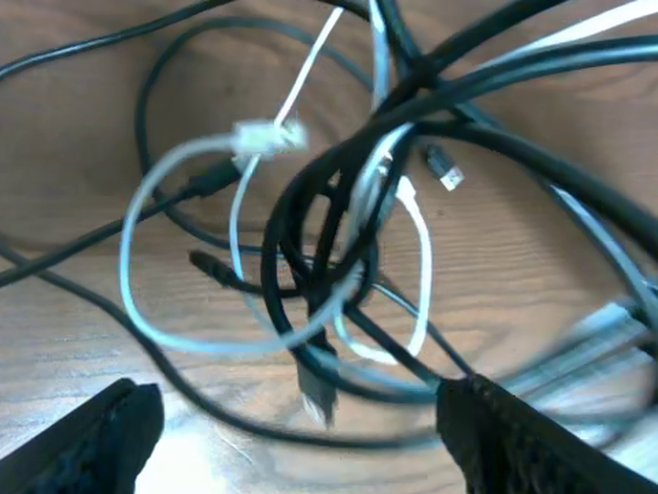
What's the depth to the spot at pixel (592, 303), in mm?
374 mm

i need the depth for the spot at pixel (289, 474)
I need it in mm.
244 mm

I'd like the distance from the camera to the spot at pixel (114, 51). I need it in mm.
224 mm

